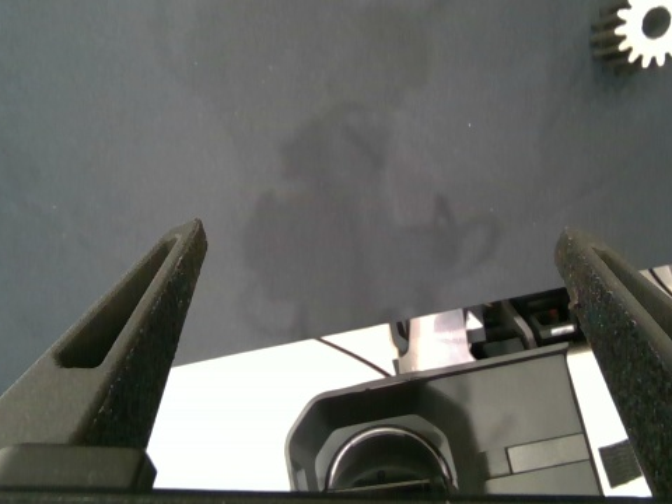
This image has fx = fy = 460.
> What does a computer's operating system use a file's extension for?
It often uses the extension to tell what type of file it is and which program should open it.
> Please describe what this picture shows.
Two dark gripper fingers reach over a dark grey surface with a pale toothed gear at the top right, and a dark container and some black and silvery parts are on a white area below.
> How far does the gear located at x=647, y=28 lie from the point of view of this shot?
It's about 240 mm away.
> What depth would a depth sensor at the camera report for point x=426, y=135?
The camera is 270 mm from point x=426, y=135.
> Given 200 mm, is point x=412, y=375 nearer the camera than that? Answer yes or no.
No.
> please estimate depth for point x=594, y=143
It's about 272 mm away.
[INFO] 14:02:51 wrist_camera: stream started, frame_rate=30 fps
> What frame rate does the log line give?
30 fps
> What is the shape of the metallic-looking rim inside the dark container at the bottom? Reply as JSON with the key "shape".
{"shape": "round"}
